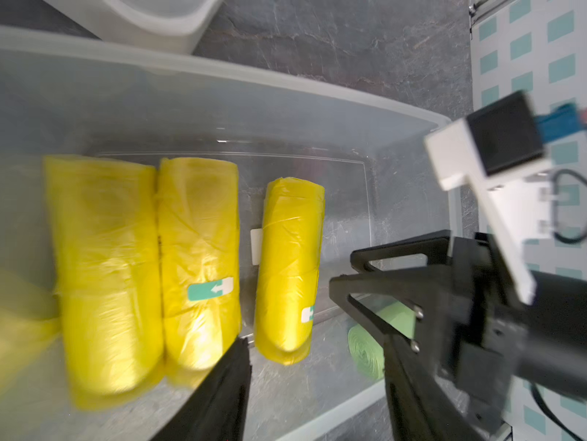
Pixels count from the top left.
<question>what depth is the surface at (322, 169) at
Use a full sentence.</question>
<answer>The surface at (322, 169) sits 256 millimeters from the camera.</answer>
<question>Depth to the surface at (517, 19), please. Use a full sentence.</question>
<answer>From where the picture was taken, the surface at (517, 19) is about 386 millimeters away.</answer>
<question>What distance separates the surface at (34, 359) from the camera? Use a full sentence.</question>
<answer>The image puts the surface at (34, 359) at a depth of 163 millimeters.</answer>
